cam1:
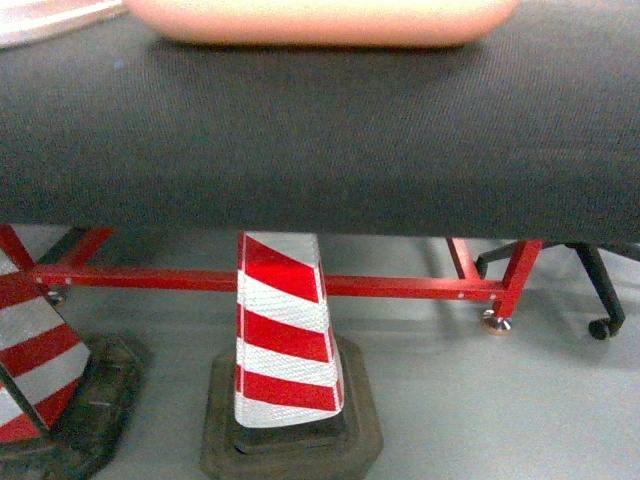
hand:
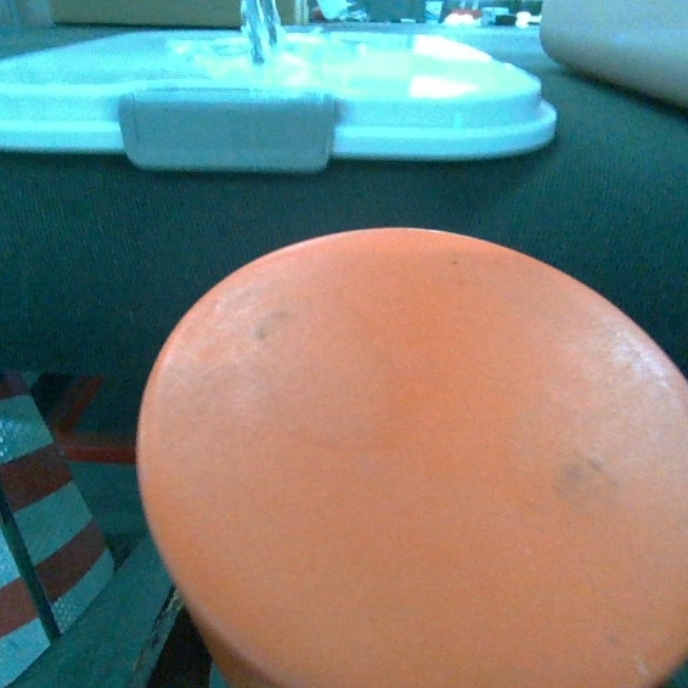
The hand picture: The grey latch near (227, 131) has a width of two centimetres.
